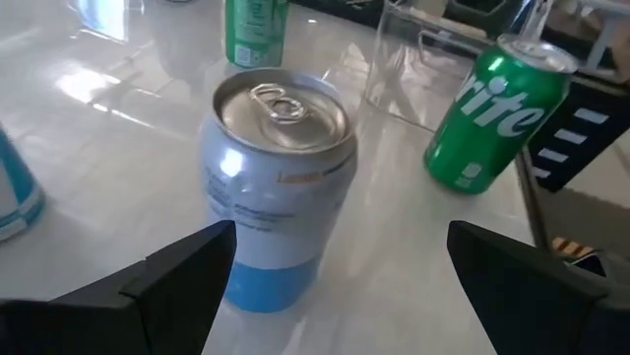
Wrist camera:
Are my fingertips within 270 mm of the blue-and-silver soda can seen at 21,192?
A) Yes
B) No
A) Yes

